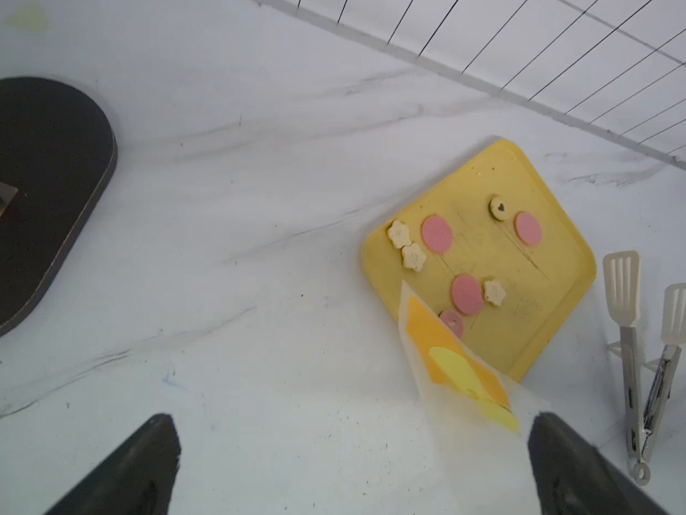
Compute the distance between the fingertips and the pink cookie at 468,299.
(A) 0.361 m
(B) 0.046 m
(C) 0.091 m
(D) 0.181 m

(A)

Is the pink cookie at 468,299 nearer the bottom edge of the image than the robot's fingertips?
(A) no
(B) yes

(A)

